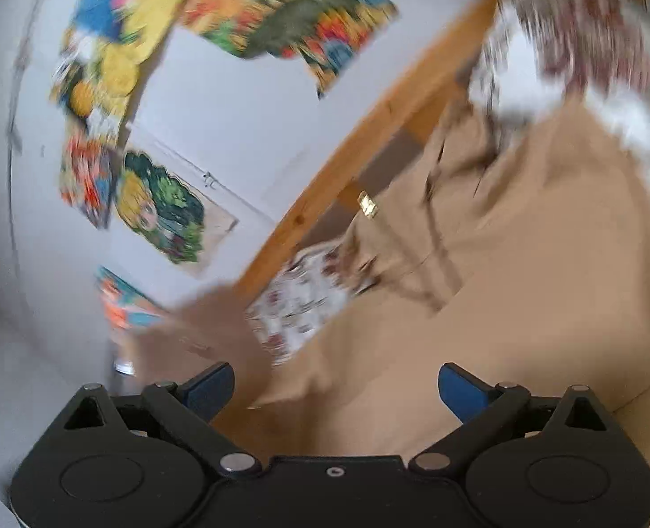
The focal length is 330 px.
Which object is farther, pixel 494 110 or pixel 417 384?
pixel 494 110

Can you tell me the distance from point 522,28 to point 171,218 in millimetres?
864

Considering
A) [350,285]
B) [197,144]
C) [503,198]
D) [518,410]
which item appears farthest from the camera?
[197,144]

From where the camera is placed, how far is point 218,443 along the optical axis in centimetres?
5.9

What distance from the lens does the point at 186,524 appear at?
1.41 inches

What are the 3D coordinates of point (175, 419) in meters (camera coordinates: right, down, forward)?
(-0.036, 0.036, 0.067)

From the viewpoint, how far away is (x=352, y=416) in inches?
14.04

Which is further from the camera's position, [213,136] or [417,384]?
[213,136]

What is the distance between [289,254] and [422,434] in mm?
522

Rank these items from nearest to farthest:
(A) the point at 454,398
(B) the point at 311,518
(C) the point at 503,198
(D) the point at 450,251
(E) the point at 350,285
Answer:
(B) the point at 311,518, (A) the point at 454,398, (C) the point at 503,198, (D) the point at 450,251, (E) the point at 350,285

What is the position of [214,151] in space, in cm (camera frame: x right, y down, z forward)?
(-25.0, -25.5, 69.4)

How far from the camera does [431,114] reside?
49.6 cm

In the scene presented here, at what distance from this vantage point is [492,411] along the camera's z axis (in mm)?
69

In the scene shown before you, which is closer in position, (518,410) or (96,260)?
(518,410)

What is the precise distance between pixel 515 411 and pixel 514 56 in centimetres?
41.5

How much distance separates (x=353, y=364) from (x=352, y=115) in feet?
1.489

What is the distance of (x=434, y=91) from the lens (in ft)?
1.544

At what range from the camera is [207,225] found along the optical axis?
2.661 feet

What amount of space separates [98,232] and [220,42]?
2.407 ft

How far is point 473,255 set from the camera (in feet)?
1.007

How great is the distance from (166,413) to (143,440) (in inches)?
0.56

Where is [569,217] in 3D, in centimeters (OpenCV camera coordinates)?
(19.9, -4.2, 21.7)

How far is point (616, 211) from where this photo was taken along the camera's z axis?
6.98 inches
